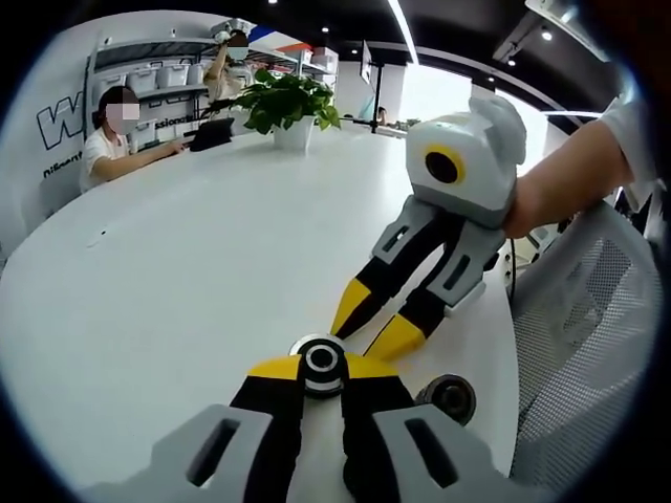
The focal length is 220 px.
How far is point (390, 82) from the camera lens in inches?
150.09

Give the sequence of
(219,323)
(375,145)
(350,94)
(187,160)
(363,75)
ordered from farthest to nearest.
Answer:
(350,94) > (363,75) > (375,145) > (187,160) > (219,323)

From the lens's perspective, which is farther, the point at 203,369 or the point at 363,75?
the point at 363,75

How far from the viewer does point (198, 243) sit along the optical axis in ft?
0.78

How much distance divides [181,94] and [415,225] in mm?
2826

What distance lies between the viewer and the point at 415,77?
3.54 m

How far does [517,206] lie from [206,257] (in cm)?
30.1

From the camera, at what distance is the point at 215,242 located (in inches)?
9.50

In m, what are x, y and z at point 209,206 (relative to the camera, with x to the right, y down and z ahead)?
(-0.197, -0.078, 0.316)

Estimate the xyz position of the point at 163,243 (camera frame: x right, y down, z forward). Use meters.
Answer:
(-0.219, -0.015, 0.230)

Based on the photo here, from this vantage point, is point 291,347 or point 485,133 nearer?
point 485,133

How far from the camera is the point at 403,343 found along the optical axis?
119 mm

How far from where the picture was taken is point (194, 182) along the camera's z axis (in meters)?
0.41

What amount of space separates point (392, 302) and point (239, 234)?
19.5 cm

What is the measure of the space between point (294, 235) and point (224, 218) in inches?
4.43

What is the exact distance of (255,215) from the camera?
300mm

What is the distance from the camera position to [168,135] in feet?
5.10

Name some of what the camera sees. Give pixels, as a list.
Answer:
- mesh chair [587,347]
